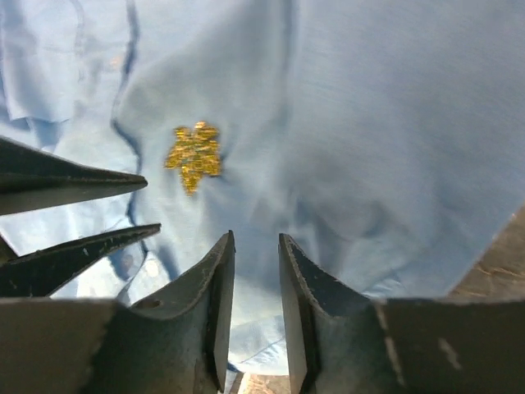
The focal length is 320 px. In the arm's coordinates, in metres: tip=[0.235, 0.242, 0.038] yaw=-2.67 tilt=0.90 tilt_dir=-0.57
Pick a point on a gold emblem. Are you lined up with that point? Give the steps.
Gold emblem: at (194, 153)
Spot straight below the gripper: (275, 234)
Offset right in the picture ≈ -0.060 m
Offset up in the picture ≈ 0.042 m
Picture right, in the arm's axes = (cos(yaw), sin(yaw)) = (cos(-2.67), sin(-2.67)) = (-0.891, -0.454)
Picture up, in the arm's axes = (-sin(yaw), cos(yaw)) = (0.454, -0.891)
Move = offset right × picture right + offset up × picture up = -0.060 × (-0.891, -0.454) + 0.042 × (0.454, -0.891) = (0.073, -0.010) m
Target = tip + move = (0.235, 0.242) + (0.073, -0.010) = (0.308, 0.232) m
Length of the move = √(0.073² + (-0.010)²) = 0.074 m
Lined up (within 0.02 m)? 0.074 ≥ 0.02, so no
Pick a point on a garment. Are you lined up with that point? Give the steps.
Garment: at (369, 118)
Spot straight below the gripper: (275, 234)
Offset right in the picture ≈ 0.047 m
Offset up in the picture ≈ 0.053 m
Picture right, in the arm's axes = (cos(yaw), sin(yaw)) = (cos(-2.67), sin(-2.67)) = (-0.891, -0.454)
Picture up, in the arm's axes = (-sin(yaw), cos(yaw)) = (0.454, -0.891)
Move = offset right × picture right + offset up × picture up = 0.047 × (-0.891, -0.454) + 0.053 × (0.454, -0.891) = (-0.018, -0.069) m
Target = tip + move = (0.235, 0.242) + (-0.018, -0.069) = (0.217, 0.173) m
Length of the move = √((-0.018)² + (-0.069)²) = 0.071 m
Lined up (within 0.02 m)? 0.071 ≥ 0.02, so no
